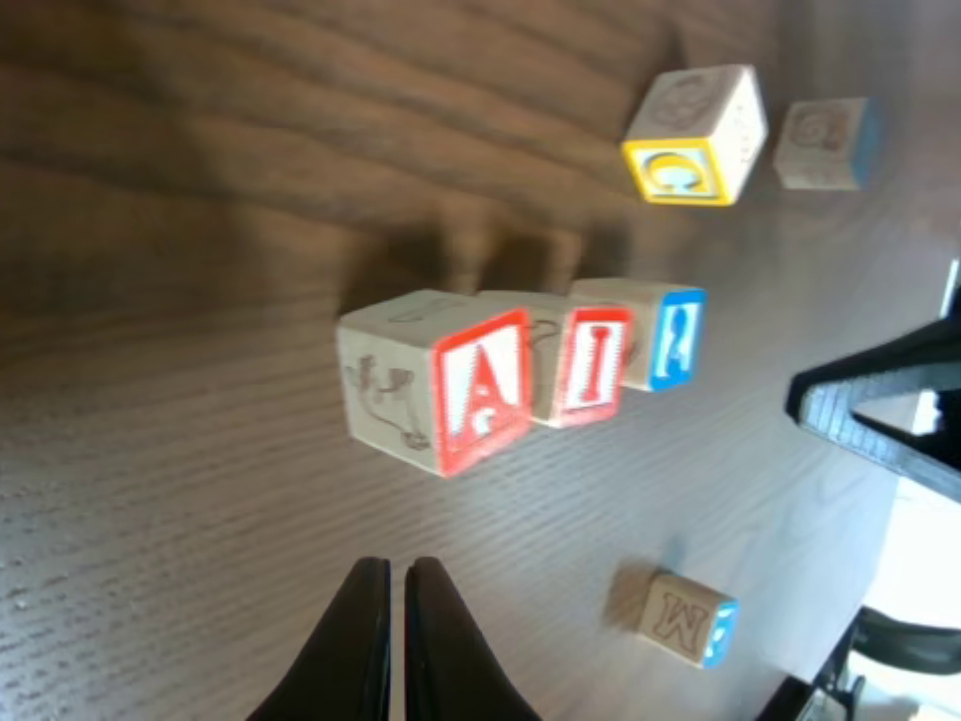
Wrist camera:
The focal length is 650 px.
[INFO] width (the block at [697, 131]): 1.7 inches.
